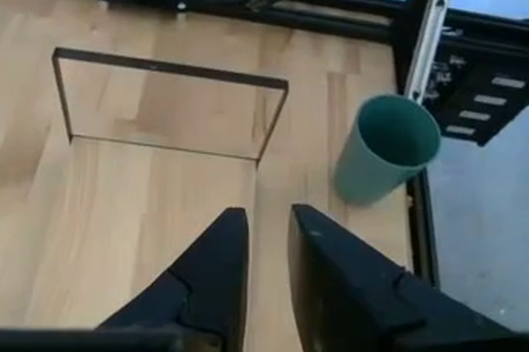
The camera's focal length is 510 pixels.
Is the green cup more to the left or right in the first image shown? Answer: Right
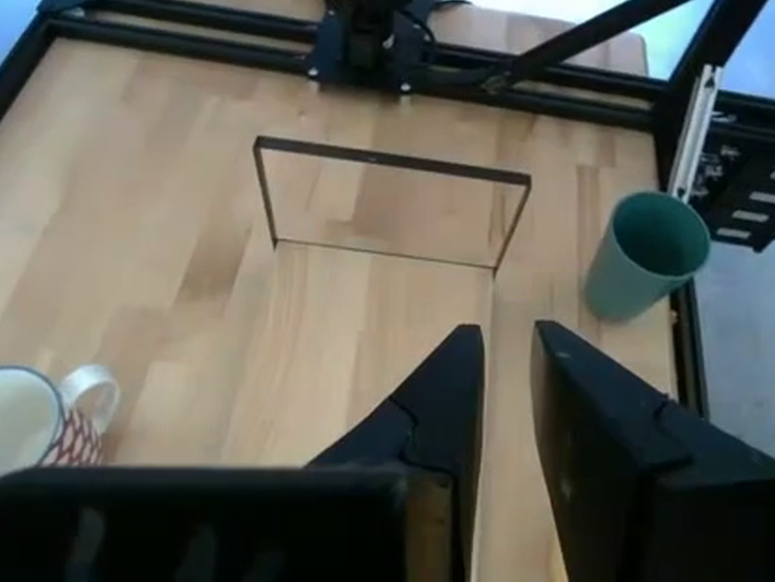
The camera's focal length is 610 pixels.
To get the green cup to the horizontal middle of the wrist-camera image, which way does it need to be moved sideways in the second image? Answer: Left
